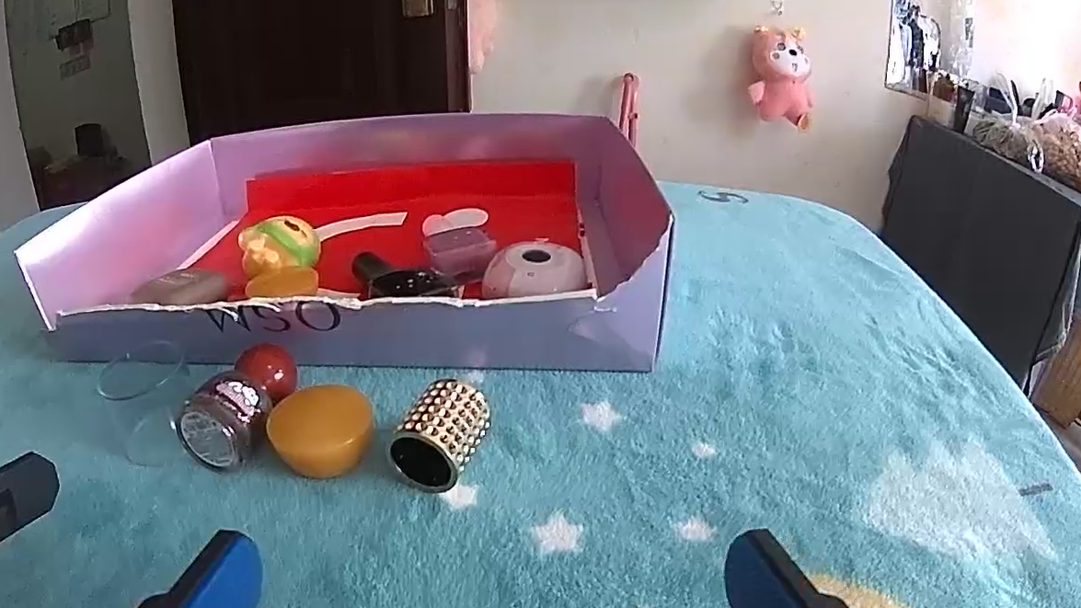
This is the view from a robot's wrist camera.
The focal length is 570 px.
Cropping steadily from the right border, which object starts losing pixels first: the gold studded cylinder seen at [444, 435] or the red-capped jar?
the gold studded cylinder
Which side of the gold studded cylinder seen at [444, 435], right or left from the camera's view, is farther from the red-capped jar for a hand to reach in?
right
